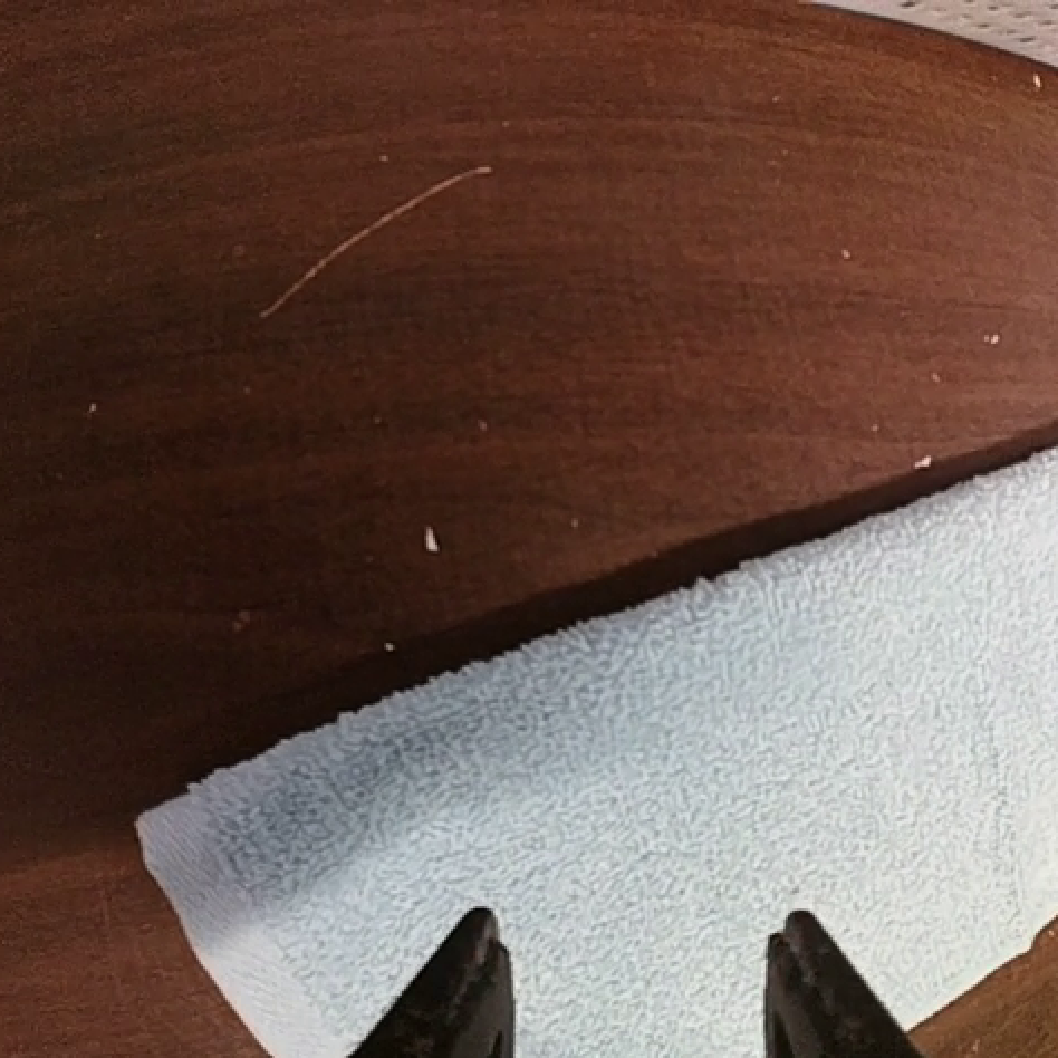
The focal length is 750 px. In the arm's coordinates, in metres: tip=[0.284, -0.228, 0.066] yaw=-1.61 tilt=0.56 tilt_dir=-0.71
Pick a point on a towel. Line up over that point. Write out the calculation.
Towel: pixel (931, 715)
Going straight down, the gripper lands at: (544, 830)
Gap right in the image ≈ 0.101 m
Gap up in the image ≈ 0.014 m
Image right, in the arm's axes = (cos(yaw), sin(yaw)) = (cos(-1.61), sin(-1.61)) = (-0.039, -0.999)
Image up, in the arm's axes = (-sin(yaw), cos(yaw)) = (0.999, -0.039)
Move = gap right × image right + gap up × image up = 0.101 × (-0.039, -0.999) + 0.014 × (0.999, -0.039) = (0.010, -0.101) m
Target = tip + move = (0.284, -0.228) + (0.010, -0.101) = (0.294, -0.329) m
Distance to move = √(0.010² + (-0.101)²) = 0.101 m
Lined up already (within 0.02 m)? 0.101 ≥ 0.02, so no
